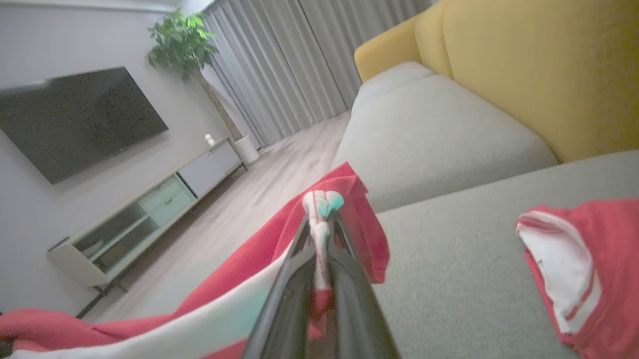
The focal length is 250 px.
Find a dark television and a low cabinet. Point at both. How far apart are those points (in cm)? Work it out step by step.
Dark television: at (75, 119), depth ≈ 184.6 cm
Low cabinet: at (140, 220), depth ≈ 192.1 cm
Offset in the image plane ≈ 93.7 cm
Depth offset = 192.1 - 184.6 = 7.5 cm
Total distance = √(offset in the image plane² + depth offset²) = √(93.7² + 7.5²) = 94.0 cm
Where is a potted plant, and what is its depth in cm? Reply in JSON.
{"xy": [181, 40], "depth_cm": 265.0}
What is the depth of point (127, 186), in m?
2.12
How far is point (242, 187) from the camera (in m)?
2.61
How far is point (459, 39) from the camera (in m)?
0.99
